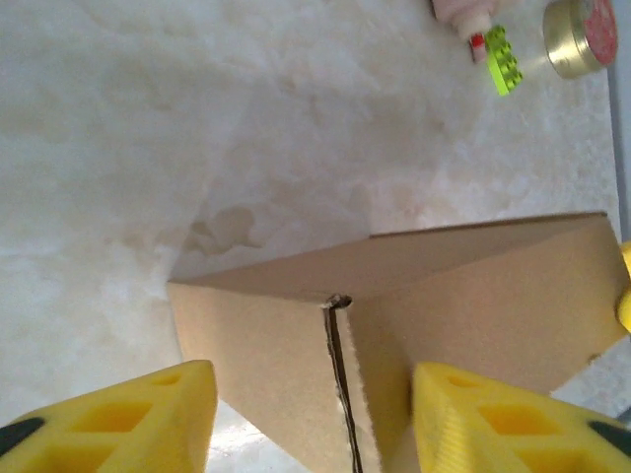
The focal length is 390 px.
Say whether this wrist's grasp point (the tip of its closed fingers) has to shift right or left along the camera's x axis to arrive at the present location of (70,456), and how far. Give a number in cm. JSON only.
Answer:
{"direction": "left", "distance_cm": 3.8}

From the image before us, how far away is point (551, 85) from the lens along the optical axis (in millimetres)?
459

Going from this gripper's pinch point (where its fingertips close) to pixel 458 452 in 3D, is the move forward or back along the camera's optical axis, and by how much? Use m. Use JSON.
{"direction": "back", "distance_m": 0.029}

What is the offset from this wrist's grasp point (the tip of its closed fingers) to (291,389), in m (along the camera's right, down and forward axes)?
(-0.006, 0.008, 0.015)

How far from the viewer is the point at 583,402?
459mm

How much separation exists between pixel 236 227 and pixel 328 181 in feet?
0.254

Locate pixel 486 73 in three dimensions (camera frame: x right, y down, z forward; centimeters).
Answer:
(17.8, -16.7, 38.6)

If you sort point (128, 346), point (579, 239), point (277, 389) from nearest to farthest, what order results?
point (277, 389), point (579, 239), point (128, 346)

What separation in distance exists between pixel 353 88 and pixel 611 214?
46.4 centimetres

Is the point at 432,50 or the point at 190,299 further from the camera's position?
the point at 432,50

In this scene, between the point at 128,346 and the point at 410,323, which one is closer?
the point at 410,323

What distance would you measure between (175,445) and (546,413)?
0.215ft

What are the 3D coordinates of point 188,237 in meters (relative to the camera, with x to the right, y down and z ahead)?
(-0.068, -0.001, 0.219)

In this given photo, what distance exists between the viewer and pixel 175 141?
0.712ft

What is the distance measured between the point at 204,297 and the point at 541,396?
0.405ft

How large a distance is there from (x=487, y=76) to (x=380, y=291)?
0.380 metres

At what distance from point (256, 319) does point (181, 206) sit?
0.395 feet

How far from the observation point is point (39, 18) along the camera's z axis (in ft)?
0.607

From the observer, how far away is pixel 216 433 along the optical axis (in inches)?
8.70

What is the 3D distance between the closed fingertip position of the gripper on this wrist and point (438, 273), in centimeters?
4.3

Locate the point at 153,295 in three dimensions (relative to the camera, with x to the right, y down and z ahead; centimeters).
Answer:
(-8.3, 3.0, 20.7)

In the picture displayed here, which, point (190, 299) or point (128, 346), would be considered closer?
point (190, 299)

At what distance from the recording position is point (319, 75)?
10.77 inches

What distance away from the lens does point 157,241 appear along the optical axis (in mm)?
210

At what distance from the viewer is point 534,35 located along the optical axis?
17.40 inches

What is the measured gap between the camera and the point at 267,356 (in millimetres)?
118

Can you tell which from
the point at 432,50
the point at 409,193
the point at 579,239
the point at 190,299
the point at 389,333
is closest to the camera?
the point at 389,333
